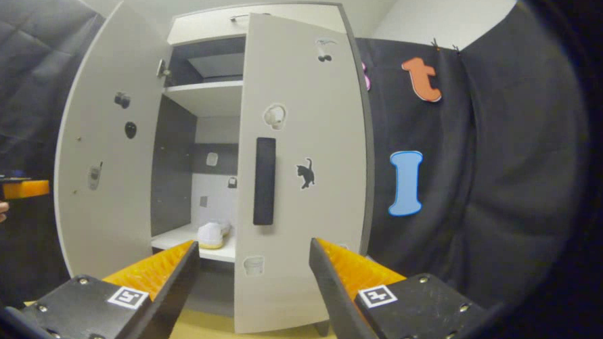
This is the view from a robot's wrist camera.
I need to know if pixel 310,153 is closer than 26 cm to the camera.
No.

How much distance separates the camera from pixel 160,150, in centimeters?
48.8 cm.

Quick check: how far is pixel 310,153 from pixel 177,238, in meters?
0.448 m.

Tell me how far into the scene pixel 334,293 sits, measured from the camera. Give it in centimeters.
9.7 cm.

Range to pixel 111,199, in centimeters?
28.1 cm.

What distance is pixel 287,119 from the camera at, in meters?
0.370 m.

